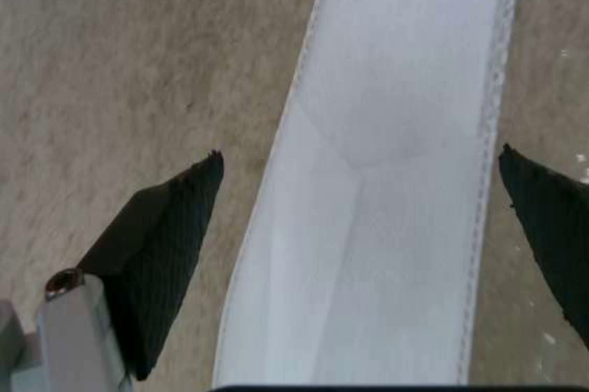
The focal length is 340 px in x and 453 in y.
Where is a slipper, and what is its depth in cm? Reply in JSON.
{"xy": [390, 123], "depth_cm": 14.3}
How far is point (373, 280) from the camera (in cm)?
13.9
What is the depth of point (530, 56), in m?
0.131
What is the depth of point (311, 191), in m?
0.153
